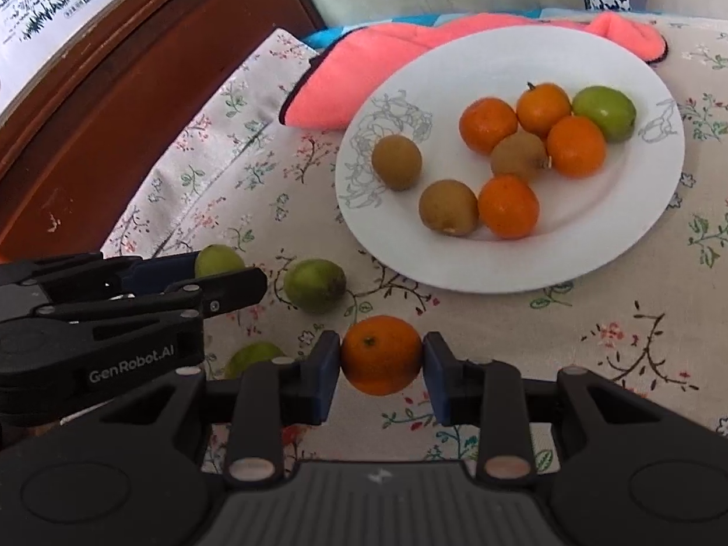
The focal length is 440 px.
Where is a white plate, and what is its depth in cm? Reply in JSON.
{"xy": [607, 227], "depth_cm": 17.7}
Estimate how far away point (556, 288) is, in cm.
18.1
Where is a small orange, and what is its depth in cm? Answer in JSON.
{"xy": [381, 348], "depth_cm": 12.9}
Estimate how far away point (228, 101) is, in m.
0.390
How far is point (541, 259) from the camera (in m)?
0.183
